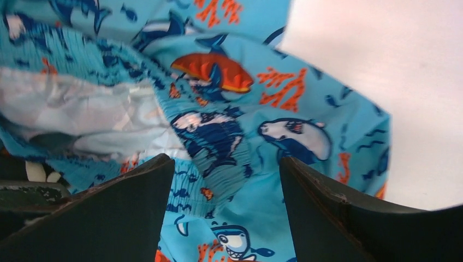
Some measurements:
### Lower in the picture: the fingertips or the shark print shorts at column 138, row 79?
The fingertips

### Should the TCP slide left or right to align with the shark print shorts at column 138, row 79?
Left

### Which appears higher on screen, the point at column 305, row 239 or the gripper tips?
The gripper tips

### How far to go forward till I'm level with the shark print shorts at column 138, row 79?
9.1 centimetres

